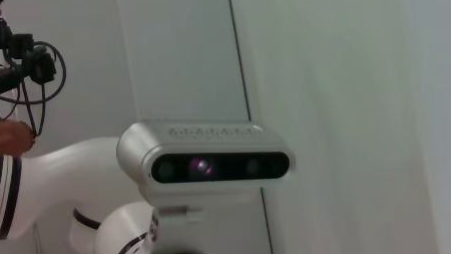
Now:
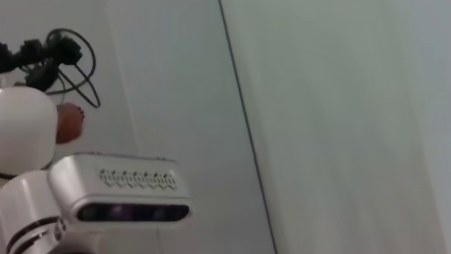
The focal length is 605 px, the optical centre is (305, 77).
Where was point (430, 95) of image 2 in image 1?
[433, 112]
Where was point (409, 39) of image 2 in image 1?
[416, 54]
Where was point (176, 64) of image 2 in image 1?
[182, 60]
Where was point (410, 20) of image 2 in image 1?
[418, 36]
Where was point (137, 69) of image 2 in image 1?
[143, 63]
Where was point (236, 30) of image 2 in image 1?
[243, 30]
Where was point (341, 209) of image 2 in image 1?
[338, 216]
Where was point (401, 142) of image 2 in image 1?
[402, 154]
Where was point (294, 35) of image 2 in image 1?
[301, 40]
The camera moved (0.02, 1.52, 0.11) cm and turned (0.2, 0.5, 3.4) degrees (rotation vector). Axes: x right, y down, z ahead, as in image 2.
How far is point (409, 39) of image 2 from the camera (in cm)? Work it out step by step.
Same point in image 1: (416, 54)
Lens distortion: small
Corrected for the turn = (416, 54) rotated by (-0.2, -0.5, -3.4) degrees = (409, 50)
Parallax in y = 50 - 39 = 11 px
Pixels from centre = 50 - 77 = -27 px
Depth = (focal length * move down - pixels from centre * move ahead) / parallax = (605 * 1.52 - (-27) * 0.11) / 11 = (919.6 - (-2.97)) / 11 = 922.57 / 11 = 83.9 cm
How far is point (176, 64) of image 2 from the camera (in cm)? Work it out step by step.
Same point in image 1: (182, 60)
Lens distortion: small
Corrected for the turn = (182, 60) rotated by (-0.2, -0.5, -3.4) degrees = (176, 70)
Parallax in y = 70 - 64 = 6 px, too small to triangulate
Depth by eye ≈ 174.8 cm
